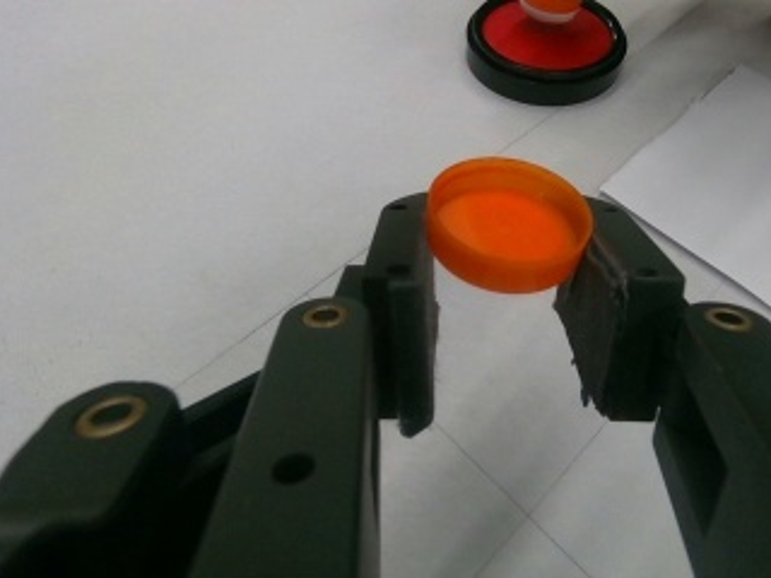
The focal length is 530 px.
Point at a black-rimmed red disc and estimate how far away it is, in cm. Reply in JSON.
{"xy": [543, 63], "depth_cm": 21.3}
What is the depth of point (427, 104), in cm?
21.5
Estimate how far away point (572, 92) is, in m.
0.212
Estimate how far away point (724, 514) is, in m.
0.063
